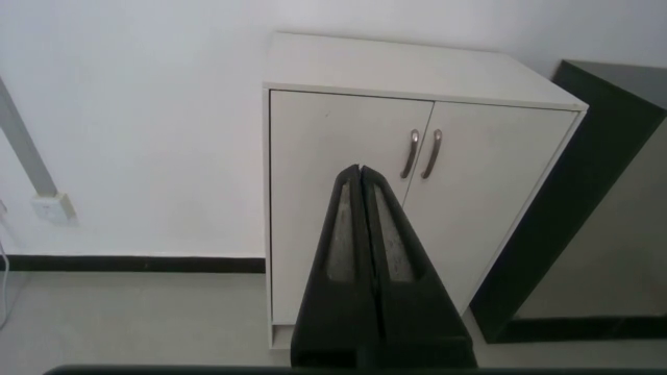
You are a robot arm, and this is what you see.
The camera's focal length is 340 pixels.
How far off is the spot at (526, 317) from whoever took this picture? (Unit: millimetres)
927 mm

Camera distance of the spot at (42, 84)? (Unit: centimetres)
70.9 cm

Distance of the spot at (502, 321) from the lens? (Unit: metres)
0.939 m

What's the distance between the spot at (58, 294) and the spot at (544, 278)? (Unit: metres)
1.309 m

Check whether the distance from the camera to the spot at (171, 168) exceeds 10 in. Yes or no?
yes

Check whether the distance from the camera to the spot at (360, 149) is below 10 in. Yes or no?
no

